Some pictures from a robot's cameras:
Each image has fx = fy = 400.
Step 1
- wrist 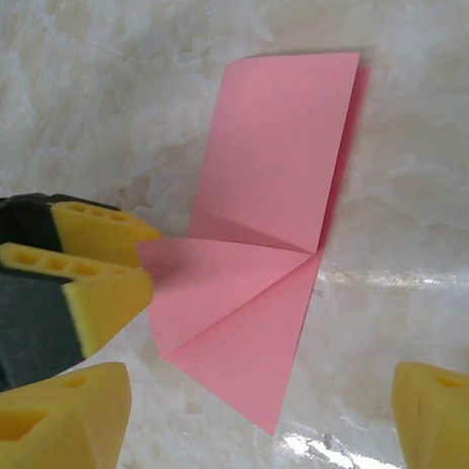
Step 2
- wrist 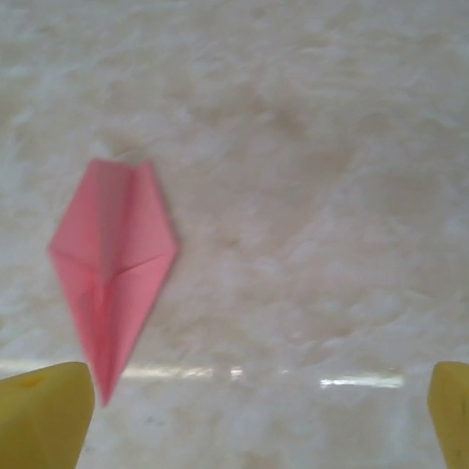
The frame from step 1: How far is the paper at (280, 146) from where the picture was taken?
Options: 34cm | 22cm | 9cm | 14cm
22cm
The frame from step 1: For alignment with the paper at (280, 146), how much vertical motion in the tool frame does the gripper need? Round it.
up: 2cm
